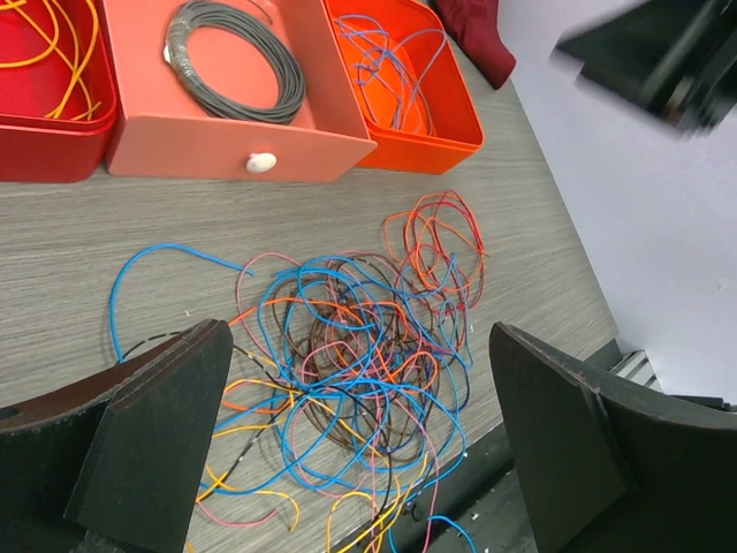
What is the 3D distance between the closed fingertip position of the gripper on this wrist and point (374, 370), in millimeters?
203

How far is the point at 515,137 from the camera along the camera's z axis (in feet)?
2.25

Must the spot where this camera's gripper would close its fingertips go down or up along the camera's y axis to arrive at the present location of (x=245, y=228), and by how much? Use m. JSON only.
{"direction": "up", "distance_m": 0.055}

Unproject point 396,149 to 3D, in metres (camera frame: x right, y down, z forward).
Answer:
(0.025, -0.121, 0.421)

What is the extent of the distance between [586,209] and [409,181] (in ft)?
1.31

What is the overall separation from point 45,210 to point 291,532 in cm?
24.2

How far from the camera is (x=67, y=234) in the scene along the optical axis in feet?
0.84

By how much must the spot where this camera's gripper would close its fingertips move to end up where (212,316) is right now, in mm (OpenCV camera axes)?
(-100, 6, 147)

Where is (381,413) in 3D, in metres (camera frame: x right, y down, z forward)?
(0.009, 0.102, 0.345)

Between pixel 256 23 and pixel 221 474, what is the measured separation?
365 mm

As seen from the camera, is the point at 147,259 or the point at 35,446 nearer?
the point at 35,446

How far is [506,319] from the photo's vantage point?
0.51 m

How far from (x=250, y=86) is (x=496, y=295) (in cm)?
33.2

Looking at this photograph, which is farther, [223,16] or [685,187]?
[685,187]

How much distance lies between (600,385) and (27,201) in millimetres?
294

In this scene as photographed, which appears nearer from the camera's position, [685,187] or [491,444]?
[491,444]

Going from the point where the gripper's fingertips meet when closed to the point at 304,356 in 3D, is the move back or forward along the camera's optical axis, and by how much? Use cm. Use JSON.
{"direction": "forward", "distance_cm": 17.5}

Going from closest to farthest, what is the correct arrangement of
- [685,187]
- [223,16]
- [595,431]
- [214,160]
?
[595,431] → [214,160] → [223,16] → [685,187]

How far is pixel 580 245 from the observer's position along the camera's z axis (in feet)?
2.33

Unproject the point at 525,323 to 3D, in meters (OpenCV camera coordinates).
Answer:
(0.184, 0.052, 0.532)

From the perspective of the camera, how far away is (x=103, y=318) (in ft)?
0.84

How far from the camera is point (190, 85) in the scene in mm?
332

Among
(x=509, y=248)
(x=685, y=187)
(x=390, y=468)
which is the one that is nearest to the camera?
(x=390, y=468)

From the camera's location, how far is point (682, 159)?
0.63m

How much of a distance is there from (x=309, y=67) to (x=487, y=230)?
0.905ft

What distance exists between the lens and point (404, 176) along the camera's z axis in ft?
1.56

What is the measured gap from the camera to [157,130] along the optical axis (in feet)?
0.84
